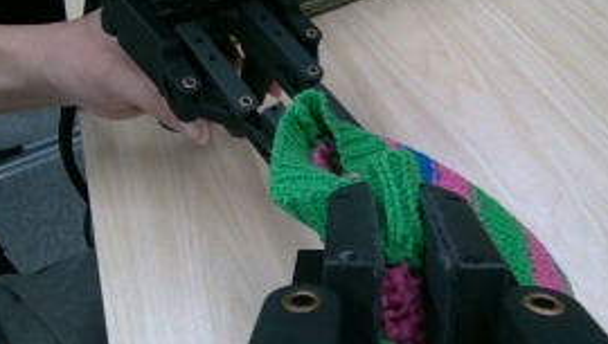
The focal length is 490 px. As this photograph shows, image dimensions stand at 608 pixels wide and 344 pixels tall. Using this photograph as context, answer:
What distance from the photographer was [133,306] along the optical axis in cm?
27.2

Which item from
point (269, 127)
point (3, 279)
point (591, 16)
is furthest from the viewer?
point (3, 279)

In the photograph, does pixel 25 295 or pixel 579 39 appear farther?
pixel 25 295

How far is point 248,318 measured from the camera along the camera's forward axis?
0.831ft

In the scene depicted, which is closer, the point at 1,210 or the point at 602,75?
the point at 602,75

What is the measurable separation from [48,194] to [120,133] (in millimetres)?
1061

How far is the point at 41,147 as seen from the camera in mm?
1369

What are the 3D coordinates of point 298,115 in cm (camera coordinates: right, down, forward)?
(-0.1, -1.7, 14.9)

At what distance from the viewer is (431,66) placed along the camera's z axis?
1.101 ft

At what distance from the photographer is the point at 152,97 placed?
26.4 centimetres

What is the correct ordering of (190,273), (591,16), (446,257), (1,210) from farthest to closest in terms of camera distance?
(1,210) → (591,16) → (190,273) → (446,257)

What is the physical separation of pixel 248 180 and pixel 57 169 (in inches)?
46.65

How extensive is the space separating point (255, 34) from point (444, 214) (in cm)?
16.7

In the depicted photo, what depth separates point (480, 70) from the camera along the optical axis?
323 millimetres

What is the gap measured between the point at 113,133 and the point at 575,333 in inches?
13.69

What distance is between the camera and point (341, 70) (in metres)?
0.352

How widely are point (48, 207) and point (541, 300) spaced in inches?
53.65

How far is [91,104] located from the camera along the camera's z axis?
0.952 ft

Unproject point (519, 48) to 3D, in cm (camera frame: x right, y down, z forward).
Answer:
(14.8, -8.5, 32.7)

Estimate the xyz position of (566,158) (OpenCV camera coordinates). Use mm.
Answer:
(150, -8, 268)

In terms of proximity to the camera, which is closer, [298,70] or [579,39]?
[298,70]

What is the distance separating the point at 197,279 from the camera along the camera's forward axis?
0.898 ft

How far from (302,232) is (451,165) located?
95mm
